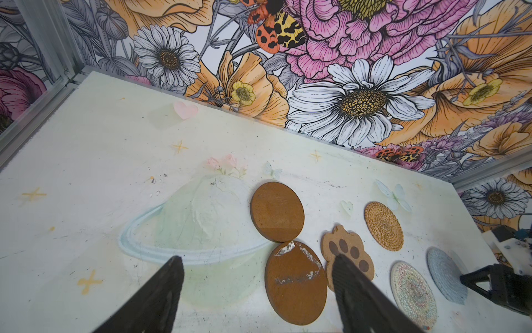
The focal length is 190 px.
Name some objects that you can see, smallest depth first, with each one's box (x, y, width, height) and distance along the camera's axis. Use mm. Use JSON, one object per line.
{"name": "round brown wooden coaster", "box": [265, 241, 62, 84], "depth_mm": 301}
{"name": "round brown wooden coaster", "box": [250, 182, 54, 61], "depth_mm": 353}
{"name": "round speckled coaster", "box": [390, 261, 47, 69], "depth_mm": 372}
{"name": "brown paw-shaped coaster", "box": [321, 225, 54, 66], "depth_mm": 378}
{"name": "round speckled coaster", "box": [427, 247, 40, 58], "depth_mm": 433}
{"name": "round woven tan coaster", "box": [364, 201, 40, 50], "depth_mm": 439}

